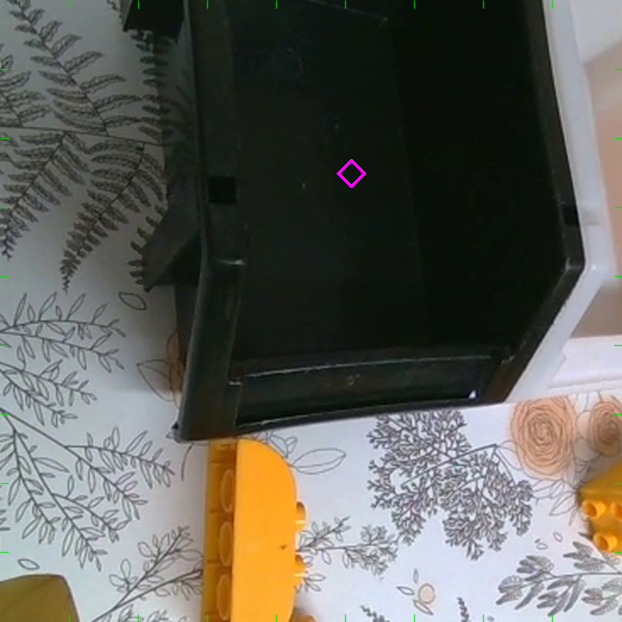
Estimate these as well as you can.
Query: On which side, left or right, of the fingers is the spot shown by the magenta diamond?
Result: left
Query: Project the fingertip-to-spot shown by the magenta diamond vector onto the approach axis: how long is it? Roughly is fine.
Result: ~20 cm
